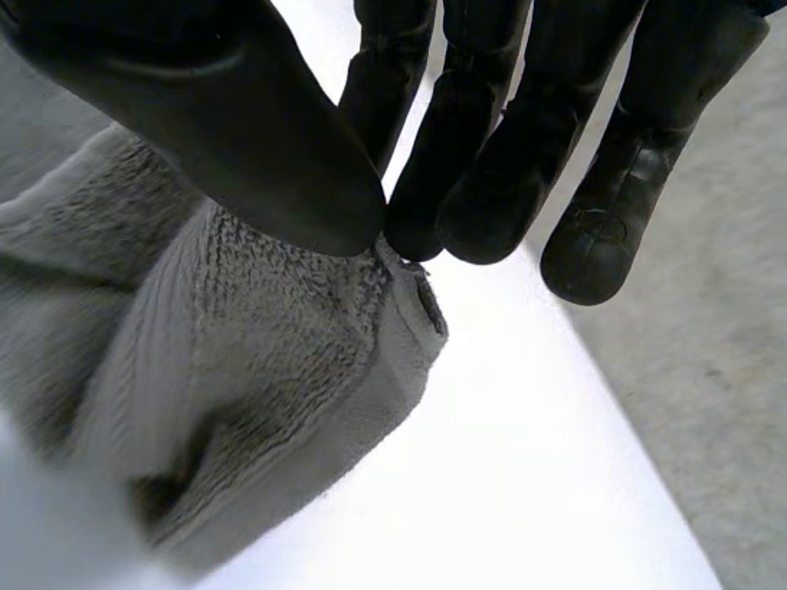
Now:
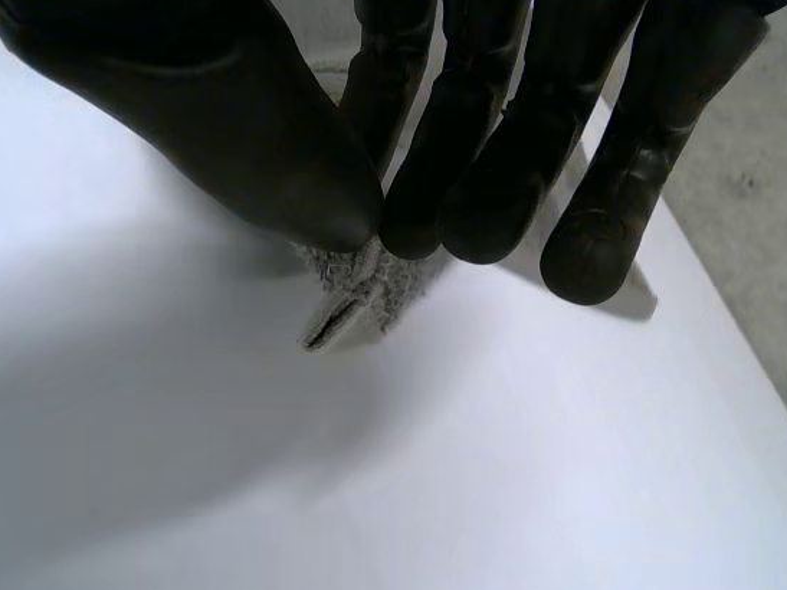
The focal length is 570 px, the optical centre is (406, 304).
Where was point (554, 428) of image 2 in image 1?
[369, 486]
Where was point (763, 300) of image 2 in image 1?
[606, 327]
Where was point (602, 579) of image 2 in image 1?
out of view
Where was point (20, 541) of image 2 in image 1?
out of view
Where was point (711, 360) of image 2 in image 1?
[553, 389]
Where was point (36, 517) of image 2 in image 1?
out of view
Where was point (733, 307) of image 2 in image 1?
[582, 334]
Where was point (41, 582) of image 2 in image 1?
out of view
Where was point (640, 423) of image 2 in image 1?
[465, 465]
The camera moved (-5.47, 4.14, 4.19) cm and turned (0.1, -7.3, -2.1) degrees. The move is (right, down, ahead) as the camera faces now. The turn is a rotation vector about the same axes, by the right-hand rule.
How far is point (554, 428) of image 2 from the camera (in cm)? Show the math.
Same point in image 1: (369, 486)
Lens distortion: small
With the camera's turn undone = (369, 486) rotated by (-0.1, 7.3, 2.1) degrees = (435, 487)
Shift in x = 435 - 554 = -119 px
Pixels from centre = 435 - 406 = 29 px
Depth = (focal length · move right - pixels from centre · move ahead) / shift = (570 · (-5.47) - 29 · 4.19) / (-119) = (-3117.9 - 121.51) / (-119) = -3239.41 / (-119) = 27.2 cm
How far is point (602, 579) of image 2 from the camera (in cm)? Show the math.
Same point in image 1: out of view, so can't triangulate
Depth ≈ 24.6 cm
